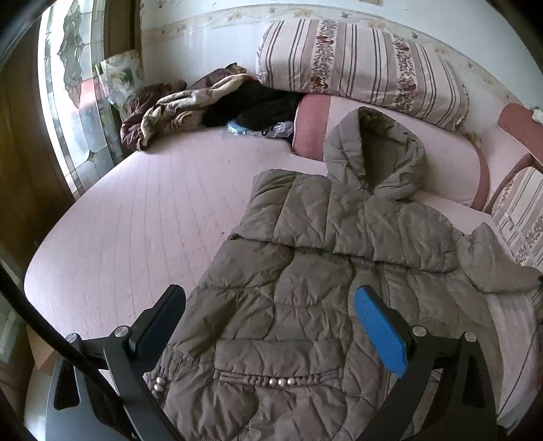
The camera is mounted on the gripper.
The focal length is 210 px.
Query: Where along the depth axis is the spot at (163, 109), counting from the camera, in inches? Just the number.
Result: 24
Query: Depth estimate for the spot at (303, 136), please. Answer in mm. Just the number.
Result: 632
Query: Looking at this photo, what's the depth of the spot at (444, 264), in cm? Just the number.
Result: 28
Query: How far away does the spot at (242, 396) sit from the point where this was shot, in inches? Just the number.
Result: 6
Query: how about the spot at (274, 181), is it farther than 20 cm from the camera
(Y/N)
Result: Y
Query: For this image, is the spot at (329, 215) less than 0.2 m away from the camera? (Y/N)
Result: N
